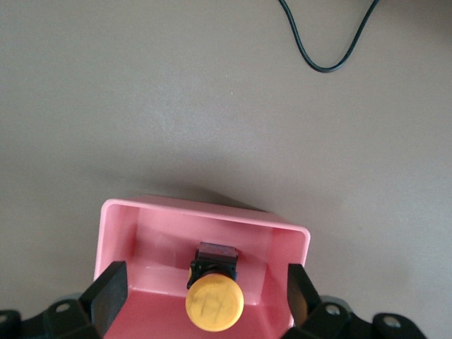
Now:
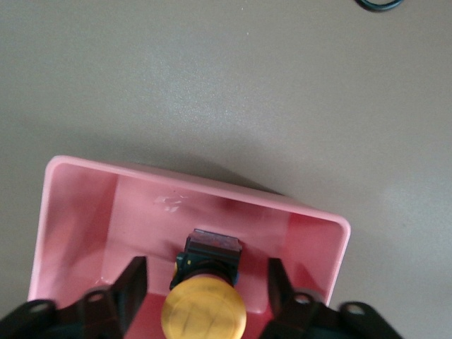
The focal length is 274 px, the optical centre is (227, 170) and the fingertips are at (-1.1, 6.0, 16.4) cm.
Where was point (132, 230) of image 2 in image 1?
[152, 247]
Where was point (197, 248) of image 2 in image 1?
[205, 256]
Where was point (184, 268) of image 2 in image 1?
[197, 271]
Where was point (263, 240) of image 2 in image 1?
[253, 247]
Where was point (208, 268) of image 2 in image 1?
[214, 270]
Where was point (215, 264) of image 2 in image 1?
[219, 267]
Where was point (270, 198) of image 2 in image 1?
[256, 217]
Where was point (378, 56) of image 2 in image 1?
[330, 103]
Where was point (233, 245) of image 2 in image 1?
[231, 252]
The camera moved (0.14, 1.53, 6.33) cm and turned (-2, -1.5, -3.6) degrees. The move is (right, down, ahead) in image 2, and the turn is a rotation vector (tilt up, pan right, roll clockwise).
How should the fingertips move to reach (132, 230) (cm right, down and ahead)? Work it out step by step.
Match in image 1: (152, 247)
Lens distortion: small
Without the rotation = (152, 247) rotated by (2, 1.5, 3.6) degrees = (156, 232)
Parallax in x = 156 − 132 = 24 px
Pixels from centre = 156 − 227 = -71 px
Depth = (focal length × move right − pixels from centre × move ahead) ÷ parallax = (274 × 0.14 − (-71) × 6.33) ÷ 24 = (38.36 − (-449.43)) ÷ 24 = 487.79 ÷ 24 = 20.3 cm
Right of the camera = (x − centre x) × depth ÷ focal length = (132 − 227) × 20.3 ÷ 274 = -7.0 cm
Down from the camera = (y − centre y) × depth ÷ focal length = (230 − 170) × 20.3 ÷ 274 = 4.4 cm
Offset = (right, down, depth) − fingertips = (-7.0, 4.4, 20.3) − (-1.1, 6.0, 16.4) = (-5.9, -1.6, 3.9) cm
Between the fingers? no
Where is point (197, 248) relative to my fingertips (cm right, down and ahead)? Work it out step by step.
Match in image 1: (205, 256)
Lens distortion: small
Without the rotation = (205, 256) rotated by (2, 1.5, 3.6) degrees = (207, 244)
Parallax in x = 207 − 197 = 10 px
Pixels from centre = 207 − 227 = -20 px
Depth = (focal length × move right − pixels from centre × move ahead) ÷ parallax = (274 × 0.14 − (-20) × 6.33) ÷ 10 = (38.36 − (-126.6)) ÷ 10 = 164.96 ÷ 10 = 16.5 cm
Right of the camera = (x − centre x) × depth ÷ focal length = (197 − 227) × 16.5 ÷ 274 = -1.8 cm
Down from the camera = (y − centre y) × depth ÷ focal length = (248 − 170) × 16.5 ÷ 274 = 4.7 cm
Offset = (right, down, depth) − fingertips = (-1.8, 4.7, 16.5) − (-1.1, 6.0, 16.4) = (-0.7, -1.3, 0.1) cm
Between the fingers? maybe
